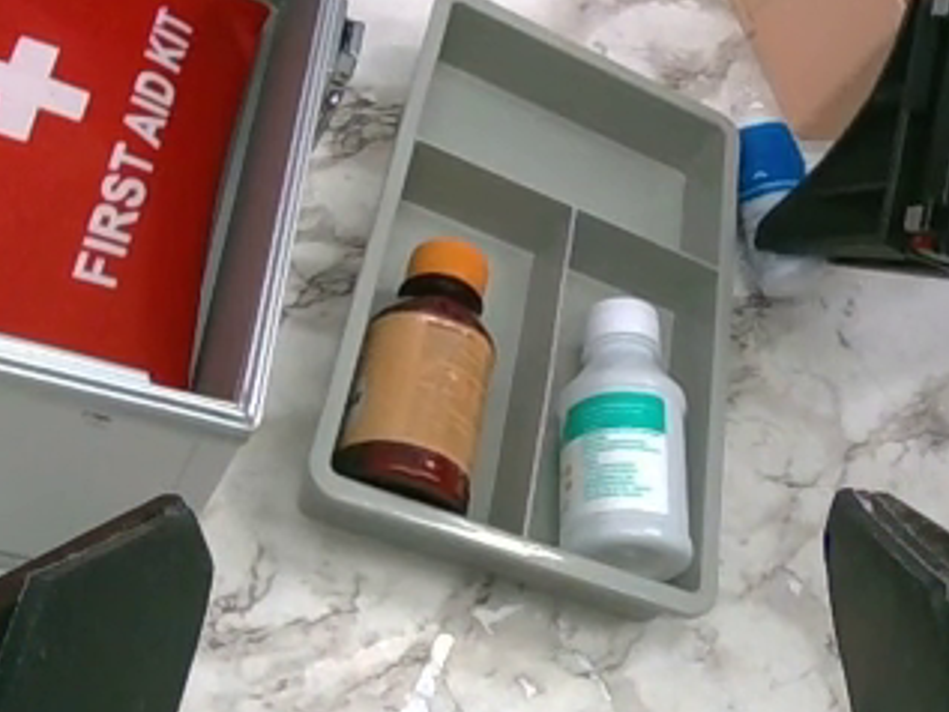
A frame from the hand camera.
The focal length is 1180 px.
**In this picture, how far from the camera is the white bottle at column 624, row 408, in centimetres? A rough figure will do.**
40

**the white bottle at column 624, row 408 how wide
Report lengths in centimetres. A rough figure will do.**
4

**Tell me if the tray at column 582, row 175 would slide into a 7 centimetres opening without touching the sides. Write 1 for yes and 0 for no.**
0

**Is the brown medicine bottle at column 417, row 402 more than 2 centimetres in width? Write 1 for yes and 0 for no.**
1

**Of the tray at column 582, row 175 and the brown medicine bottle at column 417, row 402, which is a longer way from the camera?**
tray

